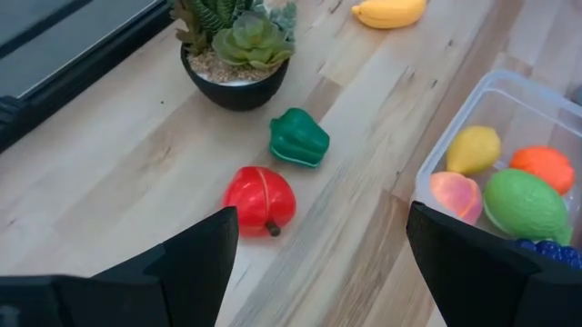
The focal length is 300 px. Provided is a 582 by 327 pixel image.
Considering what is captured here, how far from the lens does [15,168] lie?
0.888 ft

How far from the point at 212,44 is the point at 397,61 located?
224 mm

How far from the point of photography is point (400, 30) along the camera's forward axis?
1.254ft

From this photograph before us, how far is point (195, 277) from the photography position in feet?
0.24

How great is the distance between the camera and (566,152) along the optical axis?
12.49 inches

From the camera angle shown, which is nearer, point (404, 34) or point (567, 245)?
point (567, 245)

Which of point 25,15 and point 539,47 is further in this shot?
point 25,15

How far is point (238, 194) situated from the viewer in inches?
8.83

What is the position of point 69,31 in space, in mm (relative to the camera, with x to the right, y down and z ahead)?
(-1128, -682, 1465)

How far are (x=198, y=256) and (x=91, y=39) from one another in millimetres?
362

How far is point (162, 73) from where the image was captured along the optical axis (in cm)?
32.8

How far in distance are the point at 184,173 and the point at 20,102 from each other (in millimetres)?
168

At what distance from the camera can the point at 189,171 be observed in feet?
0.92

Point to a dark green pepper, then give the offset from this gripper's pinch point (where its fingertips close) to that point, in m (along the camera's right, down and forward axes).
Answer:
(298, 137), offset (-0.006, -0.045, 0.150)

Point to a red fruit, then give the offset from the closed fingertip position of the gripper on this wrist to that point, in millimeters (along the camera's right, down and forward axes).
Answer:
[261,197], offset (-35, 4, 114)

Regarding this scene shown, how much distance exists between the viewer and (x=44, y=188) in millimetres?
265

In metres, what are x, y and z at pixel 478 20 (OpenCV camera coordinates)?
(0.255, -0.202, 0.401)

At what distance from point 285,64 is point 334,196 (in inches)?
5.19

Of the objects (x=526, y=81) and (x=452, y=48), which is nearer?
(x=526, y=81)
